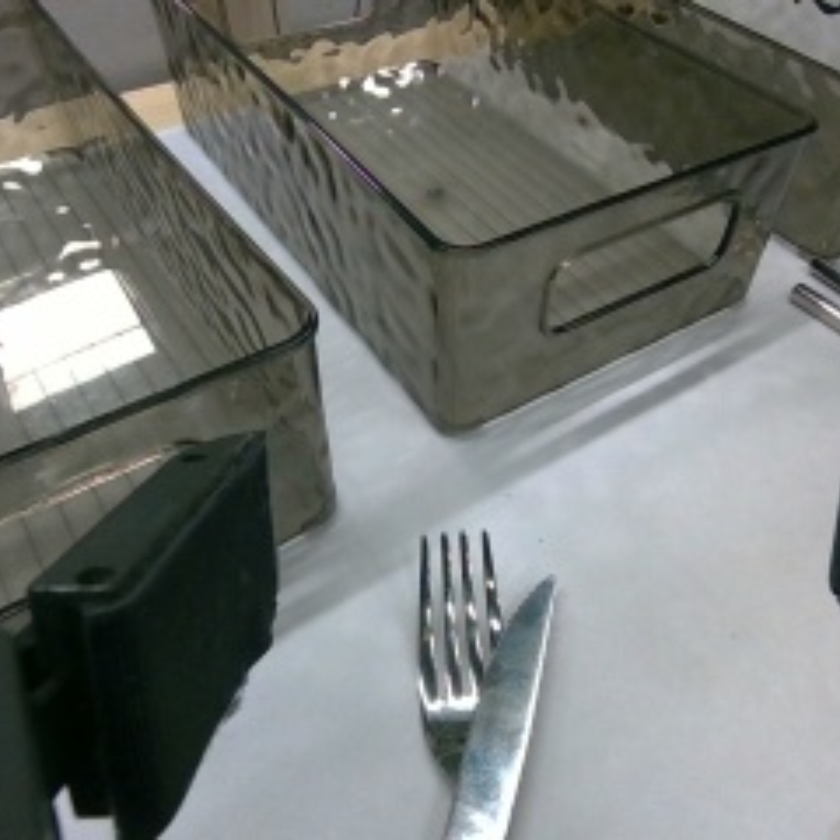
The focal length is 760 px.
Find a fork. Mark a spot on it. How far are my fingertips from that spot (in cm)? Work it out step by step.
Where the fingertips would meet: pixel (561, 471), depth: about 11.4 cm
Fork: pixel (456, 638), depth: about 20.5 cm
Forward = object depth - fingertip depth = 20.5 - 11.4 = 9.1 cm
Right of the fingertips: about -2.0 cm
Down from the fingertips: about 5.1 cm
Distance = sqrt(forward^2 + right^2 + down^2) = sqrt(9.1^2 + (-2.0)^2 + 5.1^2) = 10.6 cm
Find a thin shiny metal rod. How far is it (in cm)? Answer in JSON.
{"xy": [813, 306], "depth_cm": 31.1}
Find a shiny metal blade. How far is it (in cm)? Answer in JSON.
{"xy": [509, 687], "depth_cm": 19.3}
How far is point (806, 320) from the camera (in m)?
0.308
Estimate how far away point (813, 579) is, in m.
0.226
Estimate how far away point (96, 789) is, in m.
0.066
